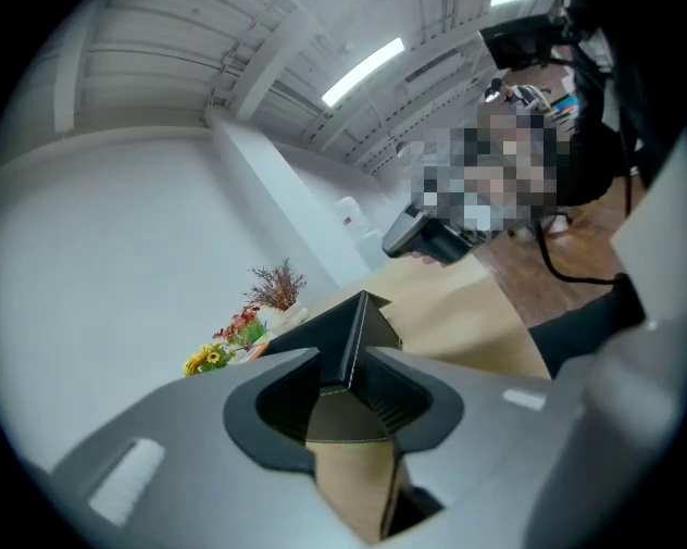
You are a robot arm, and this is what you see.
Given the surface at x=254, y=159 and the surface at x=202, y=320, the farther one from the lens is the surface at x=254, y=159.
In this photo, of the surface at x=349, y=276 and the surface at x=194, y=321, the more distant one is the surface at x=349, y=276.
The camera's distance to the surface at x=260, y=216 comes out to 111 cm.
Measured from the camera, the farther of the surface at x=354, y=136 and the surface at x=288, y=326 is the surface at x=354, y=136.
